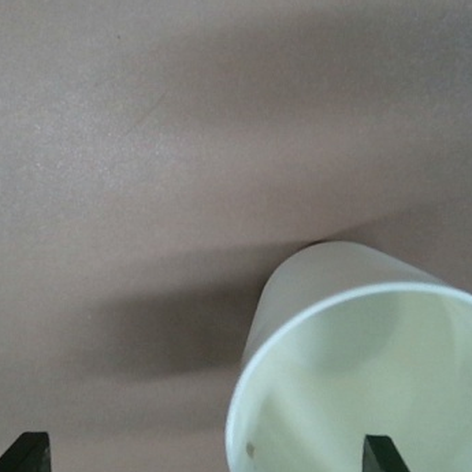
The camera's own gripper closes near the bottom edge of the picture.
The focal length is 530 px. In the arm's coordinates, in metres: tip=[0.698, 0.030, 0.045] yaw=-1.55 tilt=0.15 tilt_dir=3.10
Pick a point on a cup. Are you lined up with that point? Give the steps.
Cup: at (364, 346)
Spot straight below the gripper: (215, 386)
Offset right in the image ≈ 0.059 m
Offset up in the image ≈ 0.017 m
Image right, in the arm's axes = (cos(yaw), sin(yaw)) = (cos(-1.55), sin(-1.55)) = (0.021, -1.000)
Image up, in the arm's axes = (-sin(yaw), cos(yaw)) = (1.000, 0.021)
Move = offset right × image right + offset up × image up = 0.059 × (0.021, -1.000) + 0.017 × (1.000, 0.021) = (0.018, -0.059) m
Goal = tip + move = (0.698, 0.030) + (0.018, -0.059) = (0.716, -0.029) m
Distance to move = √(0.018² + (-0.059)²) = 0.062 m
Lined up (within 0.02 m)? 0.062 ≥ 0.02, so no
